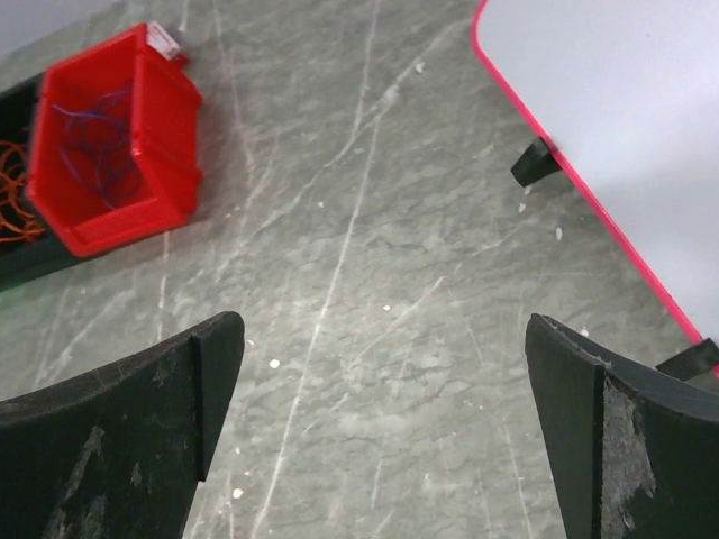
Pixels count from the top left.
camera-to-spot at pixel (347, 209) distance (centimetres) ... 39.0
farthest of the spot at pixel (601, 385) and the spot at pixel (672, 195) ... spot at pixel (672, 195)
distant one of the spot at pixel (108, 513), the spot at pixel (276, 467) ... spot at pixel (276, 467)
camera-nearest of the spot at pixel (285, 87) and the spot at pixel (417, 206) ... spot at pixel (417, 206)
Distance (the spot at pixel (417, 206), the spot at pixel (276, 467)) (centimetres) ... 21.4
measured distance the spot at pixel (108, 513) to the spot at pixel (672, 195) (centimetres) ... 26.8
distance between the spot at pixel (285, 87) and the spot at pixel (347, 209) (centimetres) ... 15.3
